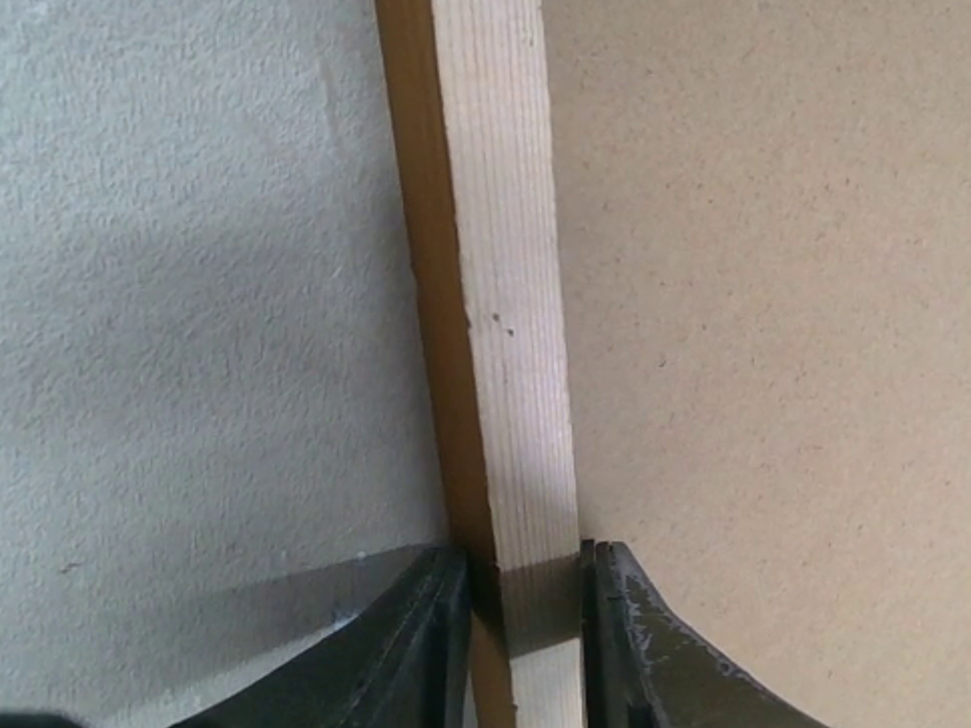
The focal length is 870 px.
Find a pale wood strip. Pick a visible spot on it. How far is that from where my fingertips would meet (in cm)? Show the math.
Where the fingertips would meet: at (529, 561), depth ≈ 14.8 cm
Pale wood strip: at (500, 287), depth ≈ 12.0 cm
Ahead = object depth - fingertip depth = 12.0 - 14.8 = -2.8 cm
Right of the fingertips ≈ -0.3 cm
Down from the fingertips ≈ -4.3 cm
Distance = √(ahead² + right² + down²) = √((-2.8)² + (-0.3)² + (-4.3)²) = 5.1 cm
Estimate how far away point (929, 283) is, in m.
0.178
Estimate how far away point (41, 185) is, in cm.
10.1
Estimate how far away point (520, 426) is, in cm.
12.9
